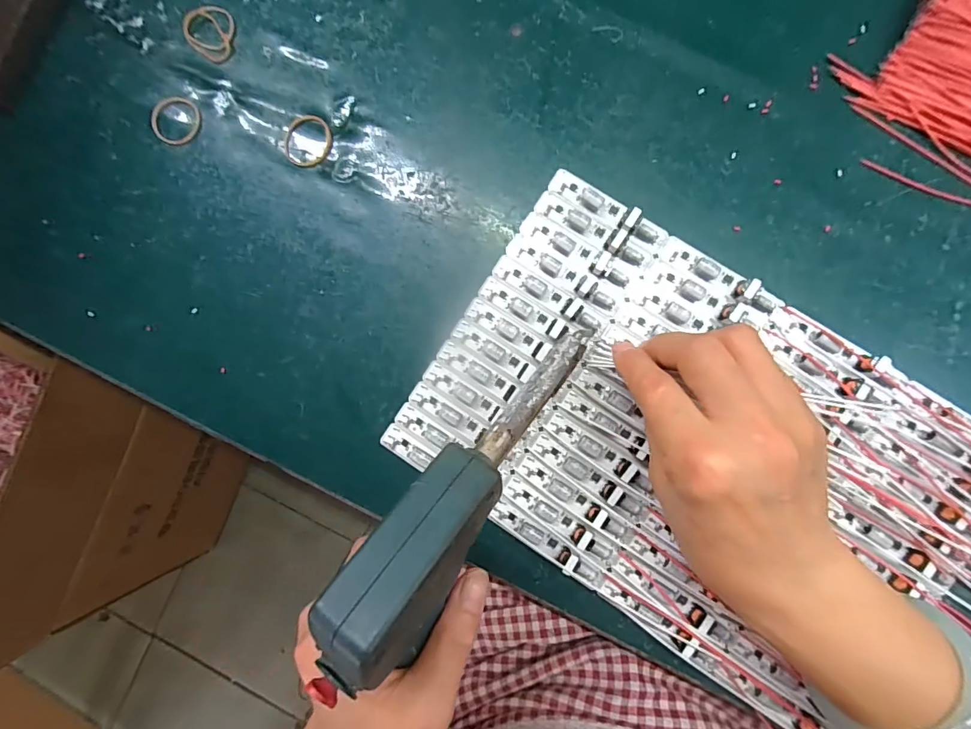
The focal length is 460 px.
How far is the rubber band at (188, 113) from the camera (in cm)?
29.3
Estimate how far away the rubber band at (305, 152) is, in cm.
28.3
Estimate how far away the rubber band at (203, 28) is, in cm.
29.0
